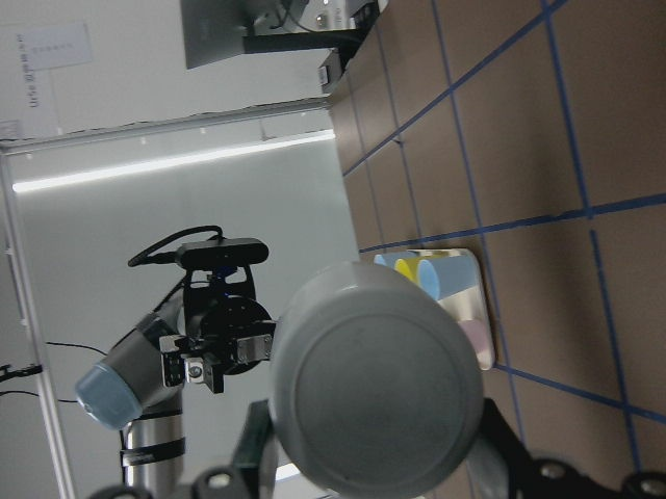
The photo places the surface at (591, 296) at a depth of 22.2 in.
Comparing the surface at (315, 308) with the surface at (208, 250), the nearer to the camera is the surface at (315, 308).
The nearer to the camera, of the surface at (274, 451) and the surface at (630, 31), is the surface at (274, 451).
